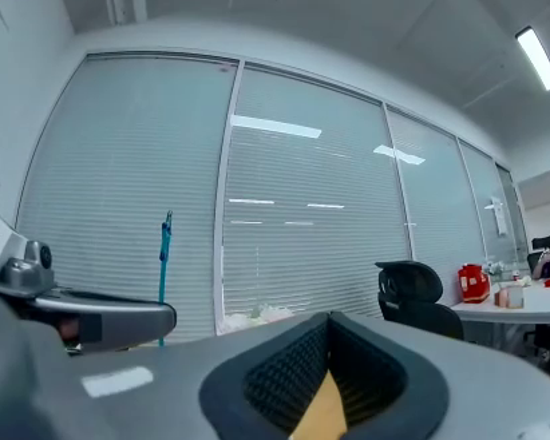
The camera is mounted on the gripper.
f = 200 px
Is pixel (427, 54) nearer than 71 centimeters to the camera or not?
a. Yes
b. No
b
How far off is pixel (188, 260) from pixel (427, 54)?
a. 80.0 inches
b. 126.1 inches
b
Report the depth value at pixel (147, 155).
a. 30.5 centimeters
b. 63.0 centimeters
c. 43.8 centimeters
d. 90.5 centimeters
d
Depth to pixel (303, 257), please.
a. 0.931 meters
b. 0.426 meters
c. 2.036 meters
a
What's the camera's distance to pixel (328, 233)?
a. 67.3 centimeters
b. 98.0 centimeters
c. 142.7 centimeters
b
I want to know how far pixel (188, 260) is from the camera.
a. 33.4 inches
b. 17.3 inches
a
